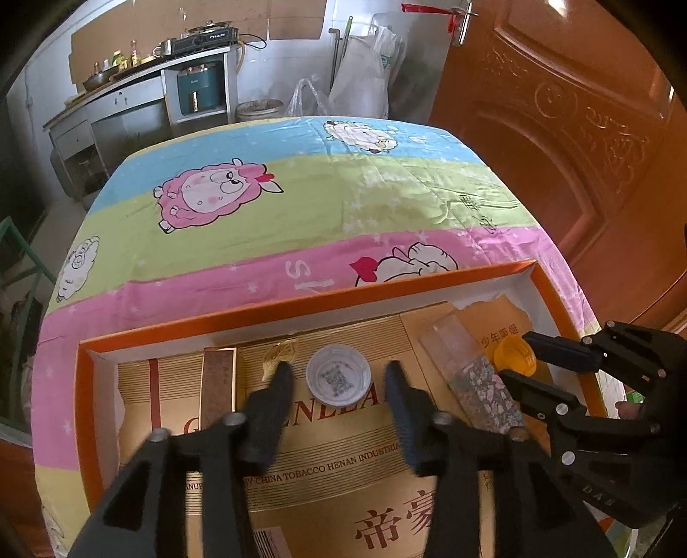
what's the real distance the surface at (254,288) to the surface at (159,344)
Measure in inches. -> about 2.6 in
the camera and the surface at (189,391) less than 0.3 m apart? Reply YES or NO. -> YES
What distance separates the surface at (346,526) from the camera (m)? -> about 0.086 m
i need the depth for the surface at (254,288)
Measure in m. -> about 0.155 m
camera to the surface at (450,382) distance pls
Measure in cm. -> about 12.8 cm
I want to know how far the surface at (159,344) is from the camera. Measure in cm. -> about 11.0 cm
